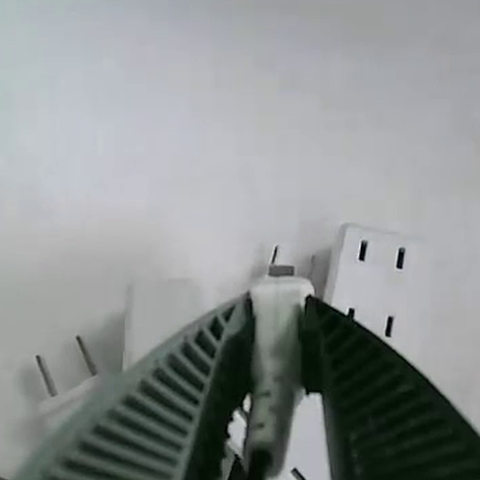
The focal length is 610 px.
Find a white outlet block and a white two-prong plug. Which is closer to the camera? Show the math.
White outlet block: pixel (376, 278), depth ≈ 18.4 cm
White two-prong plug: pixel (277, 298), depth ≈ 13.1 cm
Comparison: 13.1 < 18.4
Answer: white two-prong plug
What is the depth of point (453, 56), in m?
0.231
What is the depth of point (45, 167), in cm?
20.7
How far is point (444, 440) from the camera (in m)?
0.090
